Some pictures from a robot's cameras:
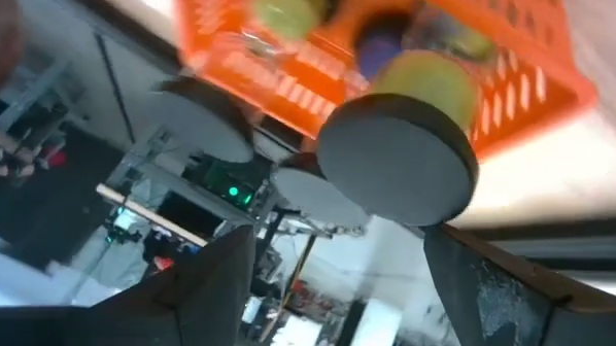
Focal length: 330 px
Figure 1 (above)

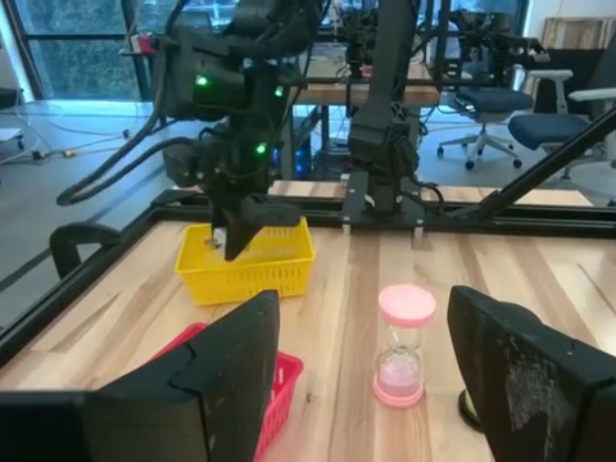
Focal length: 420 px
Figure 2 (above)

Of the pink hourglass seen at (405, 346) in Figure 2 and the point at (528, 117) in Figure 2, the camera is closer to the pink hourglass seen at (405, 346) in Figure 2.
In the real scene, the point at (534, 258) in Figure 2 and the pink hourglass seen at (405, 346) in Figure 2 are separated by 1.0ft, point to point.
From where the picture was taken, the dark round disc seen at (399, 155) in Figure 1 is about 0.3ft away.
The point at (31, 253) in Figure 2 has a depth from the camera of 7.7ft.
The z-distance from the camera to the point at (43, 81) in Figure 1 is 9.4ft.
